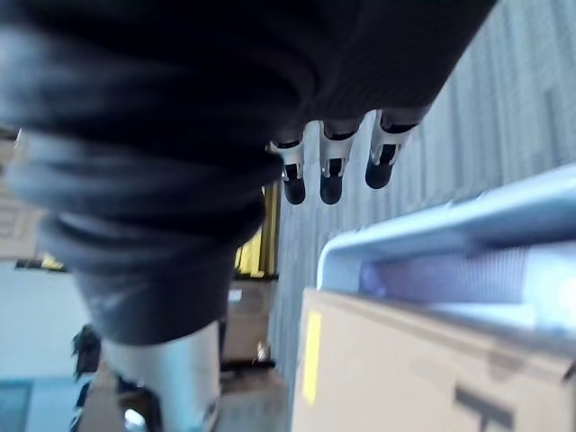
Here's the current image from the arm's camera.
(1) How much more depth does pixel (562, 180) have than pixel (308, 100)?
Solution: 12.5cm, approximately.
(2) Measure the straight-line distance from pixel (308, 100) to pixel (562, 180).
Solution: Estimated: 23.1cm.
(3) I wonder if pixel (451, 136) is further away from the camera than pixel (301, 108).
Solution: yep
(4) Camera-to-pixel (119, 316) range?
Solution: It's about 6.9cm away.
(5) What distance is pixel (202, 337) from the camera at?
Solution: Approximately 8.2cm.
(6) Camera-to-pixel (475, 23) range?
Solution: That's 7.0cm.
